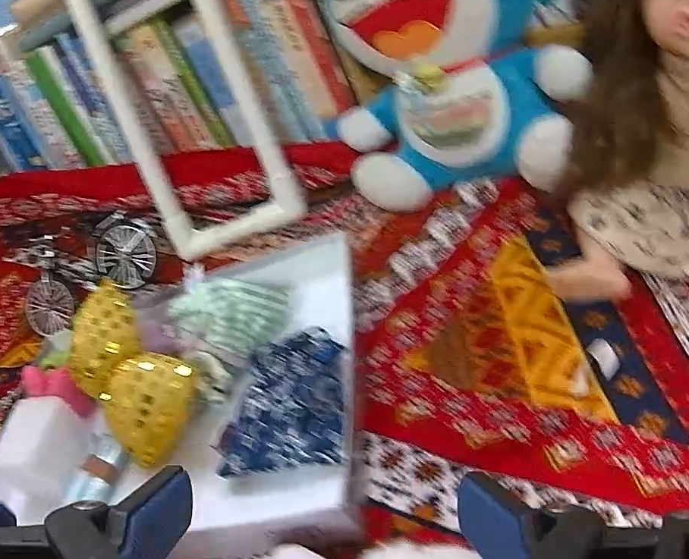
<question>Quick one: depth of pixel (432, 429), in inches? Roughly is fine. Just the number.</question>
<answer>11</answer>
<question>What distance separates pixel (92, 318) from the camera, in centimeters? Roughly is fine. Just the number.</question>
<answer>34</answer>
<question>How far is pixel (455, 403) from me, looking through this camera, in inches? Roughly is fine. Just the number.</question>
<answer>12</answer>
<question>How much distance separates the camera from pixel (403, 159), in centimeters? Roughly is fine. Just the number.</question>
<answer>45</answer>
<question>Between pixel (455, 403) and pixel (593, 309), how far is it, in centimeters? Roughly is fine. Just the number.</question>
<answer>10</answer>
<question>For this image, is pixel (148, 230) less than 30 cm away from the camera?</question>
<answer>No</answer>
